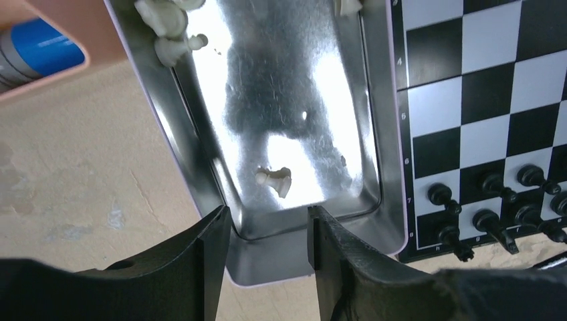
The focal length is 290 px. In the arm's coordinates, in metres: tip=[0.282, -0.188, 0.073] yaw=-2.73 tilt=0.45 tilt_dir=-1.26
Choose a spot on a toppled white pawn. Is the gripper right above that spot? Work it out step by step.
Toppled white pawn: at (280, 184)
Where the gripper would land: (272, 168)
Gap right in the picture: about 0.005 m
Gap up in the picture: about -0.010 m
Picture right, in the arm's axes = (cos(yaw), sin(yaw)) = (cos(-2.73), sin(-2.73)) = (-0.916, -0.400)
Picture up, in the arm's axes = (-sin(yaw), cos(yaw)) = (0.400, -0.916)
Move = gap right * picture right + gap up * picture up = 0.005 * (-0.916, -0.400) + (-0.010) * (0.400, -0.916) = (-0.009, 0.007) m
Target = tip + move = (0.282, -0.188) + (-0.009, 0.007) = (0.273, -0.181) m
Distance to move = sqrt((-0.009)^2 + 0.007^2) = 0.011 m
Lined up (within 0.02 m)? 0.011 < 0.02, so yes
